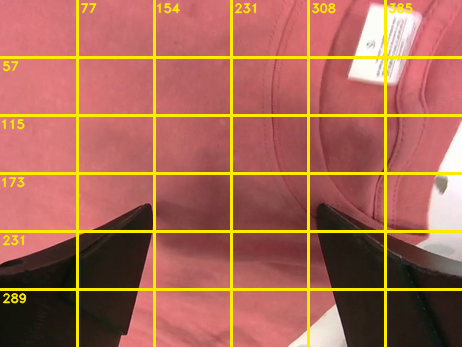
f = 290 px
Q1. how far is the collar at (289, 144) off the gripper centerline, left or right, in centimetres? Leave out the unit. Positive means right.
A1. 2.6

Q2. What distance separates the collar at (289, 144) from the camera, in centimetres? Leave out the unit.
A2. 13.7

